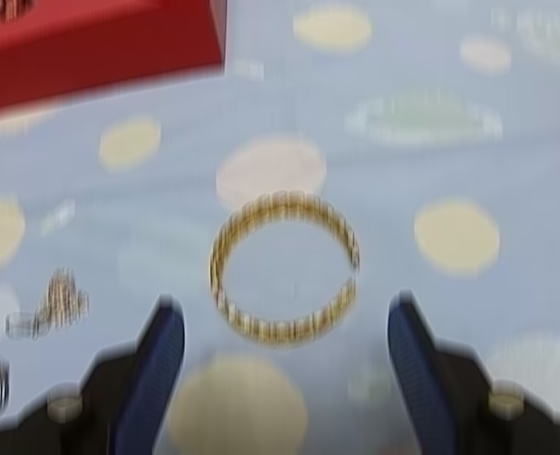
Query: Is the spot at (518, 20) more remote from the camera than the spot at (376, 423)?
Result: Yes
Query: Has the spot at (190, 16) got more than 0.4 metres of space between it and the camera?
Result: No
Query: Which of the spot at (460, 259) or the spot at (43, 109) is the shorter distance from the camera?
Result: The spot at (460, 259)
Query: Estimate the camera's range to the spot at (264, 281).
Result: Around 0.184 metres
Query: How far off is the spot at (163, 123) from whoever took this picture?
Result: Around 0.242 metres
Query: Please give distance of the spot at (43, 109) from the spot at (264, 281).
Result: Around 0.185 metres
